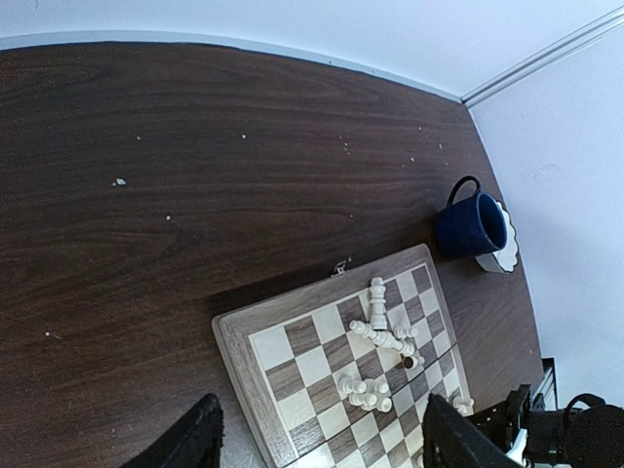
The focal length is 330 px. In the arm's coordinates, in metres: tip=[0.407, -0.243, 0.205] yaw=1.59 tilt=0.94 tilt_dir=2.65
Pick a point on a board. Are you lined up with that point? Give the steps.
Board: at (287, 346)
Going straight down, the gripper lands at: (194, 375)
Error right in the picture ≈ 0.075 m
Error up in the picture ≈ 0.030 m
Picture right, in the arm's axes = (cos(yaw), sin(yaw)) = (cos(1.59), sin(1.59)) = (-0.019, 1.000)
Picture up, in the arm's axes = (-sin(yaw), cos(yaw)) = (-1.000, -0.019)
Move = error right × picture right + error up × picture up = 0.075 × (-0.019, 1.000) + 0.030 × (-1.000, -0.019) = (-0.031, 0.074) m
Target = tip + move = (0.407, -0.243) + (-0.031, 0.074) = (0.376, -0.169) m
Distance to move = √((-0.031)² + 0.074²) = 0.080 m
Lined up (within 0.02 m)? 0.080 ≥ 0.02, so no
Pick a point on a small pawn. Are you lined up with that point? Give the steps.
Small pawn: at (349, 385)
Going straight down, the gripper lands at: (194, 375)
Error right in the picture ≈ 0.141 m
Error up in the picture ≈ -0.007 m
Picture right, in the arm's axes = (cos(yaw), sin(yaw)) = (cos(1.59), sin(1.59)) = (-0.019, 1.000)
Picture up, in the arm's axes = (-sin(yaw), cos(yaw)) = (-1.000, -0.019)
Move = error right × picture right + error up × picture up = 0.141 × (-0.019, 1.000) + (-0.007) × (-1.000, -0.019) = (0.004, 0.141) m
Target = tip + move = (0.407, -0.243) + (0.004, 0.141) = (0.411, -0.102) m
Distance to move = √(0.004² + 0.141²) = 0.141 m
Lined up (within 0.02 m)? 0.141 ≥ 0.02, so no
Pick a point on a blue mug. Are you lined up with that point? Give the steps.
Blue mug: at (471, 229)
Going straight down, the gripper lands at: (194, 375)
Error right in the picture ≈ 0.324 m
Error up in the picture ≈ 0.184 m
Picture right, in the arm's axes = (cos(yaw), sin(yaw)) = (cos(1.59), sin(1.59)) = (-0.019, 1.000)
Picture up, in the arm's axes = (-sin(yaw), cos(yaw)) = (-1.000, -0.019)
Move = error right × picture right + error up × picture up = 0.324 × (-0.019, 1.000) + 0.184 × (-1.000, -0.019) = (-0.190, 0.321) m
Target = tip + move = (0.407, -0.243) + (-0.190, 0.321) = (0.217, 0.078) m
Distance to move = √((-0.190)² + 0.321²) = 0.373 m
Lined up (within 0.02 m)? 0.373 ≥ 0.02, so no
